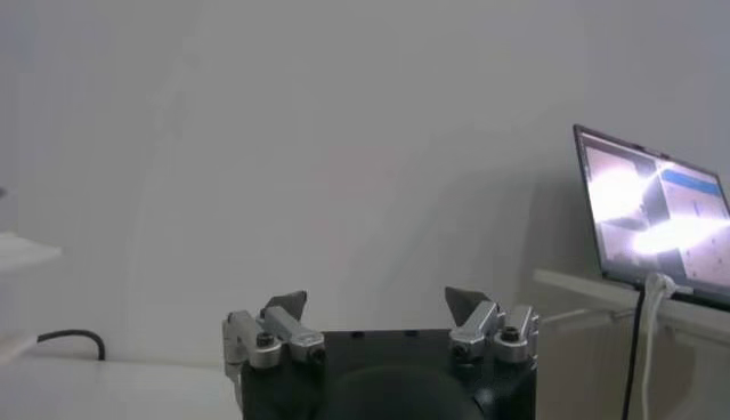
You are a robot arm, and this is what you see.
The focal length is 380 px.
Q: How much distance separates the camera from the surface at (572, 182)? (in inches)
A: Around 29.5in
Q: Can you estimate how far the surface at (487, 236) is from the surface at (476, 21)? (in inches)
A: Around 15.2in
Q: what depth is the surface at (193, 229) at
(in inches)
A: Around 20.6in
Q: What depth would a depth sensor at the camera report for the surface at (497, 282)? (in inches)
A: Around 27.3in
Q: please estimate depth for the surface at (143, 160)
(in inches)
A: Around 19.8in
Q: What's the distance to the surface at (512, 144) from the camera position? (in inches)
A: Around 27.5in
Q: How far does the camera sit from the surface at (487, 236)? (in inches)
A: Around 27.0in
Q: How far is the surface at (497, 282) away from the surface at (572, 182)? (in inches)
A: Around 10.3in
